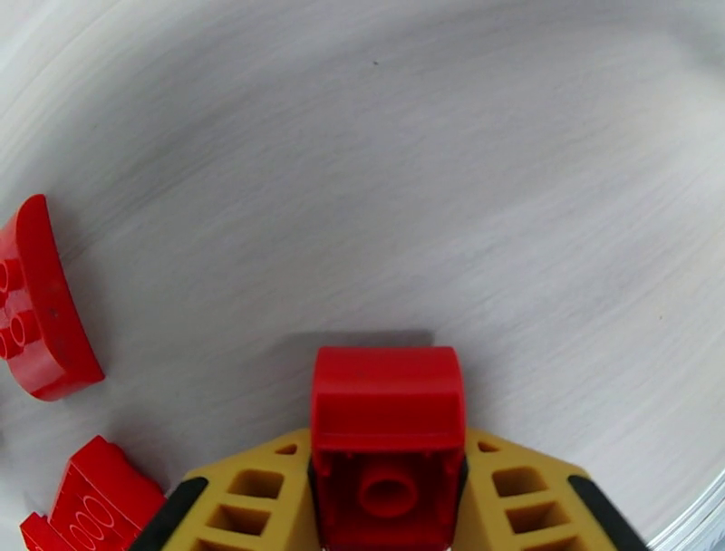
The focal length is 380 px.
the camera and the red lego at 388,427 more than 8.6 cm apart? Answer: No
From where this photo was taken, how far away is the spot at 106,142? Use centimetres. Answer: 8.1 cm
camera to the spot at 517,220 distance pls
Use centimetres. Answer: 9.0 cm
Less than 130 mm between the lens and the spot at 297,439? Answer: Yes
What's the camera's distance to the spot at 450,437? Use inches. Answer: 2.7 in
